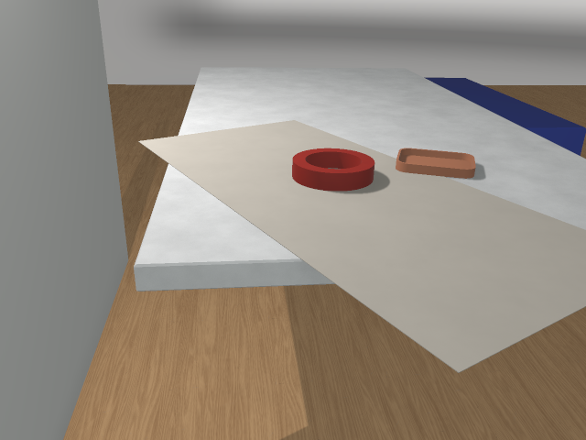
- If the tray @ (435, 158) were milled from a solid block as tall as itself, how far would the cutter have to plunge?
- 0.4 inches.
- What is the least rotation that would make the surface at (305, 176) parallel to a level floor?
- 90 degrees.
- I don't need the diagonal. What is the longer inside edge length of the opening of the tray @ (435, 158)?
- 4.0 inches.
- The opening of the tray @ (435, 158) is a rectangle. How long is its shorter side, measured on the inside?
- 2.9 inches.
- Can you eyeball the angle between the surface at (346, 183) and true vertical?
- 0 degrees.
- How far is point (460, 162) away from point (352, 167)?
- 6.6 inches.
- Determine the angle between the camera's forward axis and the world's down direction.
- 66 degrees.
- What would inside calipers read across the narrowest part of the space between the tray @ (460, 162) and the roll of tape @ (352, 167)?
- 1.8 inches.
